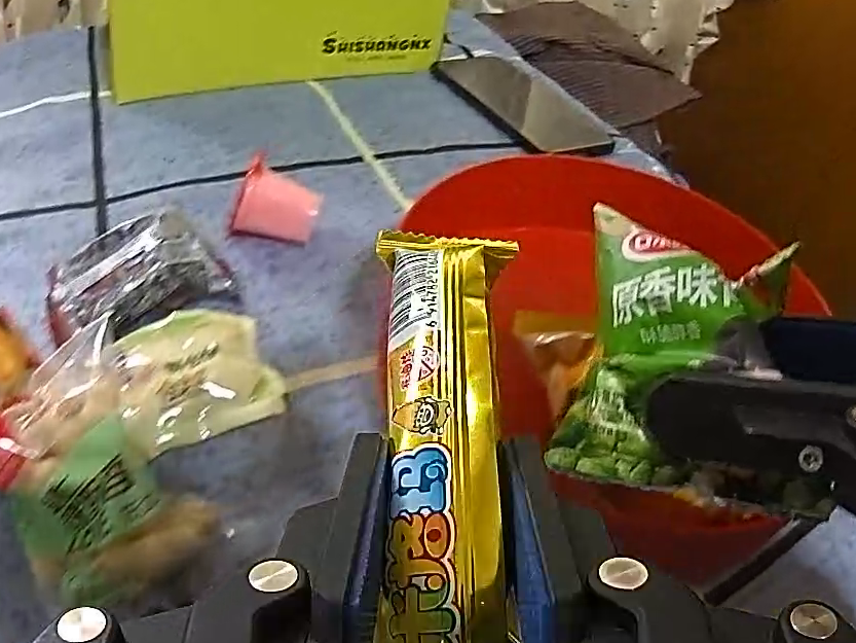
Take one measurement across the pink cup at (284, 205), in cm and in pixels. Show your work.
Physical size ≈ 4.3 cm
Edge pixels: (237, 192), (318, 215)
Size in the image = √((318 − 237)² + (215 − 192)²) = 84 px
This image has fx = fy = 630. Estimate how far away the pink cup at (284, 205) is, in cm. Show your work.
Distance = focal length × physical size / size in the image = 630 × 4.3 / 84 = 32.2 cm
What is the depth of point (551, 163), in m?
0.33
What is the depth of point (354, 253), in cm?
32.6
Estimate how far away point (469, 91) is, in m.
0.48
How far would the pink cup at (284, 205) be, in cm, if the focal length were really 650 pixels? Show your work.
Distance = focal length × physical size / size in the image = 650 × 4.3 / 84 = 33.3 cm
